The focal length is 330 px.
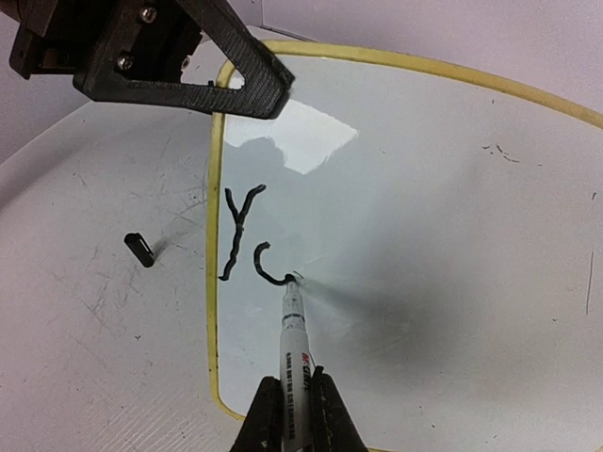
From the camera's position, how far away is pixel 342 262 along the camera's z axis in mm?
123

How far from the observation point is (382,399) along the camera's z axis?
14.2cm

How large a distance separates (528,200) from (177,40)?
157 millimetres

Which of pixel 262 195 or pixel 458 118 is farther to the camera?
pixel 262 195

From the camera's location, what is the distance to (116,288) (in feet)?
0.862

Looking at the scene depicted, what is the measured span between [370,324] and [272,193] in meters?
0.067

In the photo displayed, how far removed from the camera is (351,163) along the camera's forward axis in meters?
0.111

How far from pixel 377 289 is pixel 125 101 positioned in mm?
124

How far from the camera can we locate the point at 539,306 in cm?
10.8

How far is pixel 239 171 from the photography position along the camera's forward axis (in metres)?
0.122

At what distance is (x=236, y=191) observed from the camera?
0.408 ft

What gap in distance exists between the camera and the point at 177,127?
39.9 cm

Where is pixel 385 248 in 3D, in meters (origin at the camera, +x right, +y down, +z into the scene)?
(0.034, 0.007, 0.117)

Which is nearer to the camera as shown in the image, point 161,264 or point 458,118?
point 458,118

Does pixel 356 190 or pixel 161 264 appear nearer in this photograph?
pixel 356 190

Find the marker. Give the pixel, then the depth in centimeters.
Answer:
(294, 344), 9.9 centimeters

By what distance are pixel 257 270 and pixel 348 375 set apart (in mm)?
66

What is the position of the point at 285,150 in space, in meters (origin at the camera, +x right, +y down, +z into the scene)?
(-0.003, -0.028, 0.115)
